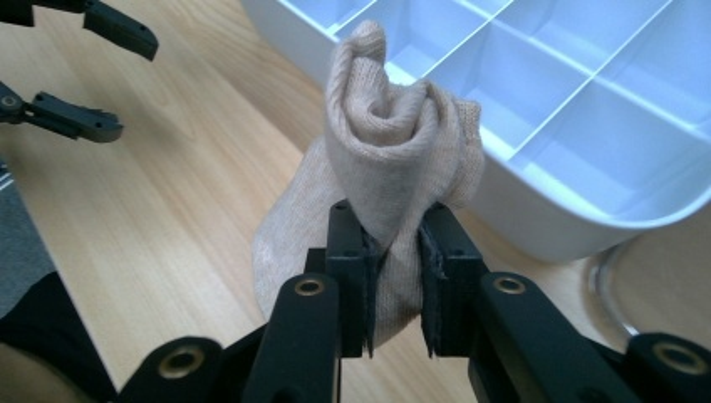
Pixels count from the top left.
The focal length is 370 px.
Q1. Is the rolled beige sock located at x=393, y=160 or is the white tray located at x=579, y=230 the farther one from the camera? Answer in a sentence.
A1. Between the white tray located at x=579, y=230 and the rolled beige sock located at x=393, y=160, the one that lies farther from the camera is the white tray.

